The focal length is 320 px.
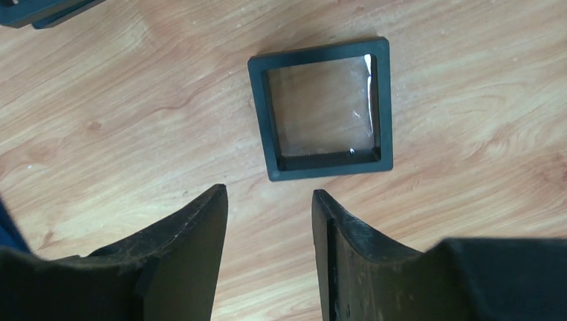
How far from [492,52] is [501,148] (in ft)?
0.181

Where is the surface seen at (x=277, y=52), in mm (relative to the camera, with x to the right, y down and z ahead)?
(-3, -57, 168)

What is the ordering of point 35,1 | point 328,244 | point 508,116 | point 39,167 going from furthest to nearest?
point 39,167 > point 508,116 > point 35,1 > point 328,244

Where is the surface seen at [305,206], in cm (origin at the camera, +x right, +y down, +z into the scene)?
(1.4, 3.0, 20.9)

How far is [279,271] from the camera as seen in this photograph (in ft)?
0.764

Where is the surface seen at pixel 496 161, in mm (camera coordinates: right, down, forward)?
(124, 1, 185)

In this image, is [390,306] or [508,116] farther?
[508,116]

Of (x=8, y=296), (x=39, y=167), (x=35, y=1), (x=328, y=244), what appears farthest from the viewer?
(x=39, y=167)

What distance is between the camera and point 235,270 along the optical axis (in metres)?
0.236

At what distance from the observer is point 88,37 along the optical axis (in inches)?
7.03

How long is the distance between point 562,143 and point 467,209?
0.202 ft

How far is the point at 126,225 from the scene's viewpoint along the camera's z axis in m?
0.230

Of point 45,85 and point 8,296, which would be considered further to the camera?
point 45,85

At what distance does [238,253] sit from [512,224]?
7.12 inches

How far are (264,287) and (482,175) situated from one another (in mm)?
166

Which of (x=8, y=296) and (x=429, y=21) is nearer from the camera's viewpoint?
(x=8, y=296)

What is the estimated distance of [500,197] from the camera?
0.636ft

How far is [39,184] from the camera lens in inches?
8.76

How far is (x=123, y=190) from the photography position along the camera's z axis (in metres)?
0.218

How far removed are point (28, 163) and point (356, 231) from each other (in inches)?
9.23

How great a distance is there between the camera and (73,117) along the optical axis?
0.654 feet

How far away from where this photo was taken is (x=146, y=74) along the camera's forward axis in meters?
0.184

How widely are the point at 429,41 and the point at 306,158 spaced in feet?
0.299
